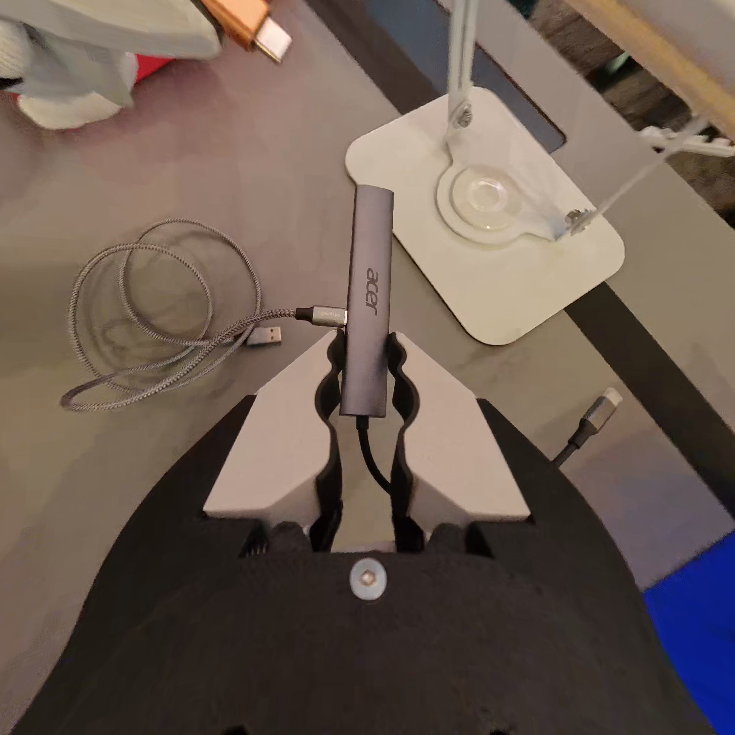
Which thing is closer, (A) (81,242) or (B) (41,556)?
(B) (41,556)

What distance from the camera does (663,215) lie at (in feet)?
0.924

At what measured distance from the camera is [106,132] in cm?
27.4

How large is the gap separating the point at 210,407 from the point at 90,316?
0.394 feet

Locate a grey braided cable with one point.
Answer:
(159, 318)

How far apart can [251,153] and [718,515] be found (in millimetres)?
476

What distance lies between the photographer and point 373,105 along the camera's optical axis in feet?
0.962

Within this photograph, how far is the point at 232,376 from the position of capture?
0.773 feet

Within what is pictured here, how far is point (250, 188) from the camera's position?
0.883 feet

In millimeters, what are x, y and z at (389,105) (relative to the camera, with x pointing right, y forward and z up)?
(21, 294, 250)

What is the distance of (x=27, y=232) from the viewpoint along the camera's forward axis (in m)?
0.251

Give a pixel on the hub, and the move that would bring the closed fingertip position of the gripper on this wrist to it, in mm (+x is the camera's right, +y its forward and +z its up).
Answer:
(368,306), offset (0, -5, 14)

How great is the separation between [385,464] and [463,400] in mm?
148

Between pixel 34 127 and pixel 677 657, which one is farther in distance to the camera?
pixel 34 127

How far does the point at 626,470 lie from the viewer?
23.3 cm

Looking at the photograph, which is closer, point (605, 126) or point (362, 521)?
point (362, 521)

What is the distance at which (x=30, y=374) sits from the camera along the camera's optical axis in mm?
229

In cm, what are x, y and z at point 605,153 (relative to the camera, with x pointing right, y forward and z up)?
(22.6, 29.4, 20.3)

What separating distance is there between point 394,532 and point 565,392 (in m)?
0.170
